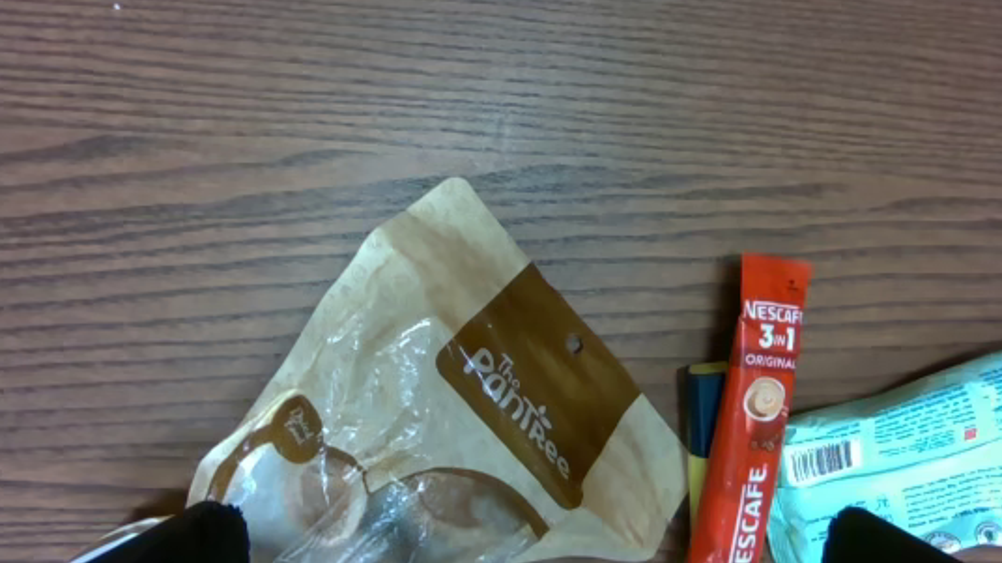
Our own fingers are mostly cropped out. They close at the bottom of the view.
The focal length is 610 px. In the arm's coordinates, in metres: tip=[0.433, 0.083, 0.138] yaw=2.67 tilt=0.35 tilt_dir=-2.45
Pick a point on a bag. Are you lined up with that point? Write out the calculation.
Bag: pixel (453, 446)
Going straight down, the gripper lands at: (492, 383)
Gap right in the picture: about -0.012 m
Gap up in the picture: about -0.022 m
Picture right, in the arm's axes = (cos(yaw), sin(yaw)) = (cos(2.67), sin(2.67)) = (-0.891, 0.454)
Picture up, in the arm's axes = (-sin(yaw), cos(yaw)) = (-0.454, -0.891)
Move = gap right * picture right + gap up * picture up = -0.012 * (-0.891, 0.454) + (-0.022) * (-0.454, -0.891) = (0.021, 0.014) m
Goal = tip + move = (0.433, 0.083) + (0.021, 0.014) = (0.454, 0.097) m
Distance to move = sqrt(0.021^2 + 0.014^2) = 0.025 m
Lined up (within 0.02 m)? 0.025 >= 0.02, so no
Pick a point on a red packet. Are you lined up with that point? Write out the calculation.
Red packet: pixel (756, 403)
Going straight down, the gripper lands at: (492, 383)
Gap right in the picture: about 0.098 m
Gap up in the picture: about -0.012 m
Picture right, in the arm's axes = (cos(yaw), sin(yaw)) = (cos(2.67), sin(2.67)) = (-0.891, 0.454)
Picture up, in the arm's axes = (-sin(yaw), cos(yaw)) = (-0.454, -0.891)
Move = gap right * picture right + gap up * picture up = 0.098 * (-0.891, 0.454) + (-0.012) * (-0.454, -0.891) = (-0.082, 0.055) m
Goal = tip + move = (0.433, 0.083) + (-0.082, 0.055) = (0.351, 0.138) m
Distance to move = sqrt((-0.082)^2 + 0.055^2) = 0.099 m
Lined up (within 0.02 m)? 0.099 >= 0.02, so no
